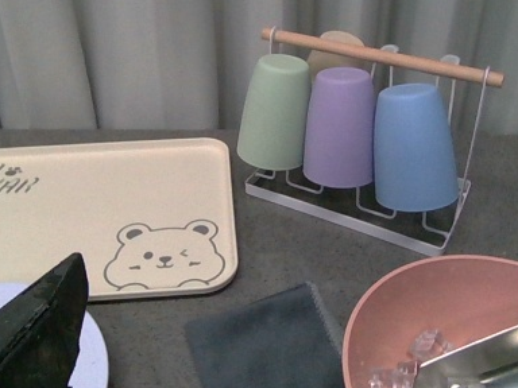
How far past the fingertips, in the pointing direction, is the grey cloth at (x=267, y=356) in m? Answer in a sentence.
The gripper's remaining advance to be level with the grey cloth at (x=267, y=356) is 0.211 m.
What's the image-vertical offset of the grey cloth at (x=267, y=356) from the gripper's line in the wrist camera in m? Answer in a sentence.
The up/down offset of the grey cloth at (x=267, y=356) from the tool axis, in the tool frame, is 0.290 m down.
